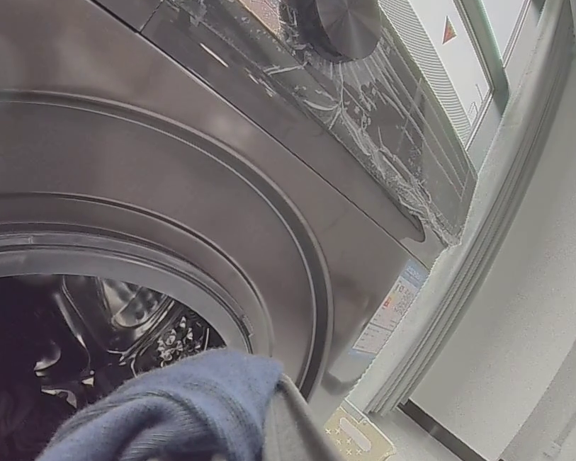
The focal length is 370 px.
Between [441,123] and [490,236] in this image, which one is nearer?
[441,123]

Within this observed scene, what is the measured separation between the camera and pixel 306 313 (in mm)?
298

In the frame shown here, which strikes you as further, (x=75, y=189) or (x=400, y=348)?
(x=400, y=348)

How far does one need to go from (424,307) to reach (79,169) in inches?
77.76

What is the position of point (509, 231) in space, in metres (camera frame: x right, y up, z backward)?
(1.447, -0.036, -2.250)

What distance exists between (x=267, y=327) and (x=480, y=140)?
2169 mm

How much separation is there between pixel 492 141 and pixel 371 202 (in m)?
2.096

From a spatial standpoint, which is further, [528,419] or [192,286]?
[528,419]

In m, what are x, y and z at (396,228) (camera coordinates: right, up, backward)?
(0.093, 0.001, -0.315)

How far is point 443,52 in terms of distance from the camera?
1.601m

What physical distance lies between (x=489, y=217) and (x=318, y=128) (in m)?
2.054

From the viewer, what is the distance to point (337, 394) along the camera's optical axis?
15.32 inches

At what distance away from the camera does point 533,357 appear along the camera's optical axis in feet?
6.474

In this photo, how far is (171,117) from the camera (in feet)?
0.541

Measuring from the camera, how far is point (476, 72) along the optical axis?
187.5cm

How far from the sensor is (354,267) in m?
0.303

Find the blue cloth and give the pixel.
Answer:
[127, 445]

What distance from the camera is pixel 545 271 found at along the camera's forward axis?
6.763 ft
